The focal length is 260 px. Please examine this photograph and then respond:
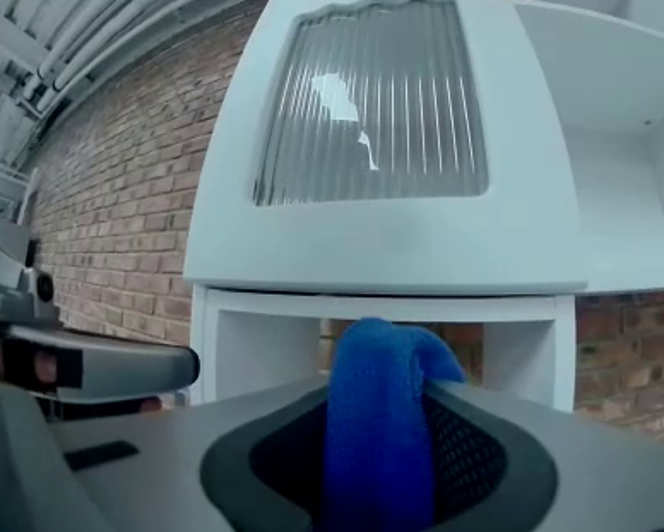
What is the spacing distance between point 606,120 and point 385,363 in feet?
1.856

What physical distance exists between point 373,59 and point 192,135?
2.501ft

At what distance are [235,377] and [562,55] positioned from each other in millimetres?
533

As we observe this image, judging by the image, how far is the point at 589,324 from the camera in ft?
1.045

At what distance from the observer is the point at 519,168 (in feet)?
0.427

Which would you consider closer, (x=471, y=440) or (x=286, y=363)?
(x=471, y=440)

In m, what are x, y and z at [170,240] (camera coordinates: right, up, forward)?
(-0.455, 0.067, 0.695)

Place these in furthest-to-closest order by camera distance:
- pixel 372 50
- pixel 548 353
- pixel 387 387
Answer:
1. pixel 372 50
2. pixel 548 353
3. pixel 387 387

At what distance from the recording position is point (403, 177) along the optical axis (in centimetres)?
16.5

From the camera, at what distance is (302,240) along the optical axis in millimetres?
176

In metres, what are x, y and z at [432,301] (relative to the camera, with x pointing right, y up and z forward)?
(0.063, -0.024, 0.156)

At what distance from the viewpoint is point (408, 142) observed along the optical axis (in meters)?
0.168

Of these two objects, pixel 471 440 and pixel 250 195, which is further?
pixel 250 195

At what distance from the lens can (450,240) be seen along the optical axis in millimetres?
141

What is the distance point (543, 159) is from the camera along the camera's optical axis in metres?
0.124

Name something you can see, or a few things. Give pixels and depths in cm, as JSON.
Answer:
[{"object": "blue cloth", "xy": [377, 454], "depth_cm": 8.0}]

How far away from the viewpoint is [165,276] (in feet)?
2.242

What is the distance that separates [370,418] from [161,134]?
43.35 inches
